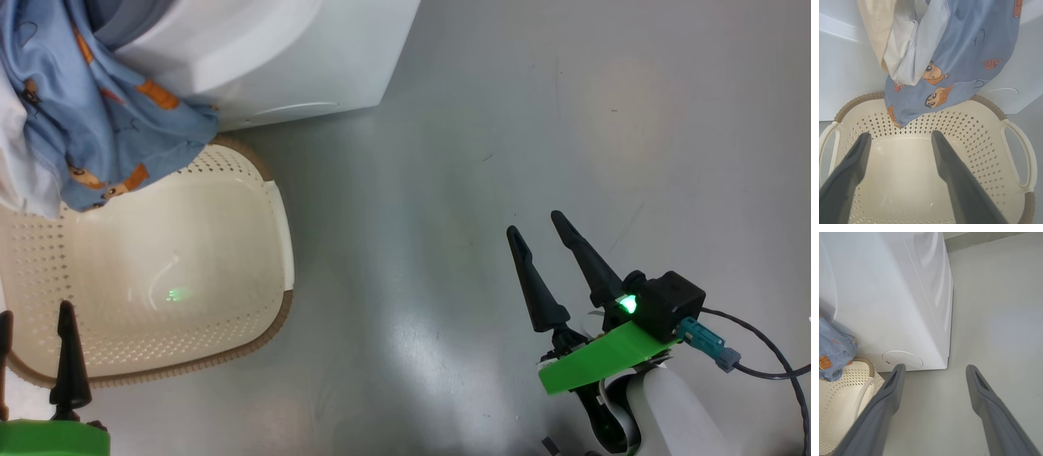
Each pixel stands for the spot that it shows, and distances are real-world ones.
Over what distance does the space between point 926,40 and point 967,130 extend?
25.1cm

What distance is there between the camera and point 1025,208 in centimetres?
21.8

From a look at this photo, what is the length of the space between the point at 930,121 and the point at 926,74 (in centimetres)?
17.0

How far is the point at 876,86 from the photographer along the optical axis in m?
0.25

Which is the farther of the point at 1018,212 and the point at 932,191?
the point at 932,191

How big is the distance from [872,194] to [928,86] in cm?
25.6

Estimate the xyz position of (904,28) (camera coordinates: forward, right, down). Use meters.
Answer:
(0.133, -0.024, -0.075)

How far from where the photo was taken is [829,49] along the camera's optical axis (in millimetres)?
174

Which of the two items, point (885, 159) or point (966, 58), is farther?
point (885, 159)

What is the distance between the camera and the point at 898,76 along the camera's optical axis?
14.9 centimetres

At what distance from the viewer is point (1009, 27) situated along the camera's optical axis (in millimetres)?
179

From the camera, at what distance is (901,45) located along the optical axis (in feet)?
0.44

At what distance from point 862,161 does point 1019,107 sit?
0.43 metres

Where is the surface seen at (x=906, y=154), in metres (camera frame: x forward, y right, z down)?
(0.352, -0.058, 0.098)

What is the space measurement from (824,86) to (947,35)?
20.8 cm

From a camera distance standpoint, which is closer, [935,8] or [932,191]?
[935,8]

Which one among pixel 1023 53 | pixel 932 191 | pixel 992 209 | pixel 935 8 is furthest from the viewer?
pixel 932 191

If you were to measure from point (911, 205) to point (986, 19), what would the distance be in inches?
13.04

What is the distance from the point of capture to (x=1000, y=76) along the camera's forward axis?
0.29 meters

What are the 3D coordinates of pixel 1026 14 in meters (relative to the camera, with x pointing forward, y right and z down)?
(0.194, 0.113, -0.116)

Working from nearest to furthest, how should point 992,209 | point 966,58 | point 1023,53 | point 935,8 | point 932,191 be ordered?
1. point 992,209
2. point 935,8
3. point 966,58
4. point 1023,53
5. point 932,191

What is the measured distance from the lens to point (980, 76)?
0.23m

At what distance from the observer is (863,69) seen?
21.3cm
